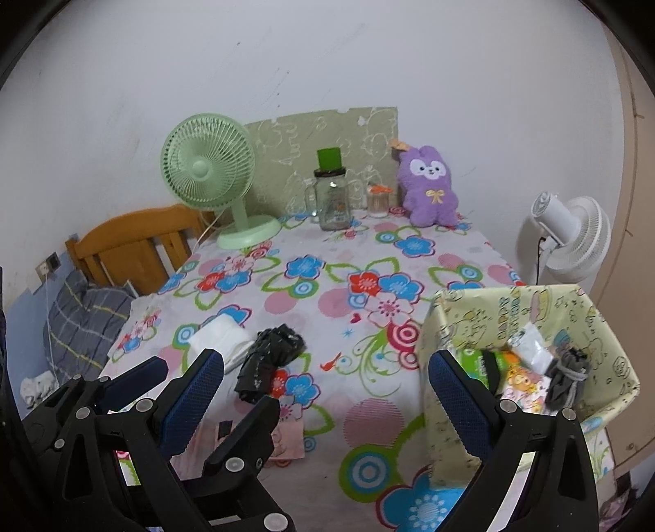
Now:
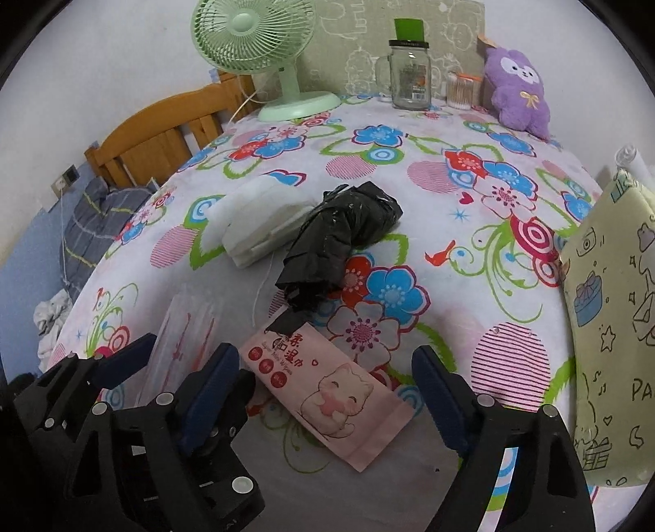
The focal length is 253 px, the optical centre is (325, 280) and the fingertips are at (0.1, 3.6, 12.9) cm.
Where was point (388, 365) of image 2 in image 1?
[296, 426]
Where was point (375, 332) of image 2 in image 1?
[289, 411]
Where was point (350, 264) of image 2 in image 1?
[276, 374]
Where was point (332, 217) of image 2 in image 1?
[259, 356]
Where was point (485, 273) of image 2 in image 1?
[358, 370]
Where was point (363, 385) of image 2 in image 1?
[285, 436]
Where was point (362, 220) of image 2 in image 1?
[278, 354]
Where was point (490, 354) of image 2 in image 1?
[356, 417]
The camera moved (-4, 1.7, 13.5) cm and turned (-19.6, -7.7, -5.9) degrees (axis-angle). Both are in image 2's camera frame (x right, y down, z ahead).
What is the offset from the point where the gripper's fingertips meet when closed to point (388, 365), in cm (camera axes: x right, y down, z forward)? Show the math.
Same point in image 1: (296, 426)
Lens distortion: too large to triangulate
Depth by eye ≈ 12.4 cm
Right of the camera ≈ 3.3 cm
Down from the camera ≈ 4.4 cm
Offset = (right, down, depth) - fingertips = (3.3, 4.4, 12.4) - (0.1, 3.6, 12.9) = (3.2, 0.8, -0.5) cm
Between the fingers? maybe
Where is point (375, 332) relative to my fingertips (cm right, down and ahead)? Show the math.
Same point in image 1: (289, 411)
Lens distortion: too large to triangulate
Depth by eye ≈ 13.6 cm
Right of the camera ≈ 2.8 cm
Down from the camera ≈ 2.9 cm
Offset = (right, down, depth) - fingertips = (2.8, 2.9, 13.6) - (0.1, 3.6, 12.9) = (2.7, -0.7, 0.7) cm
Between the fingers? maybe
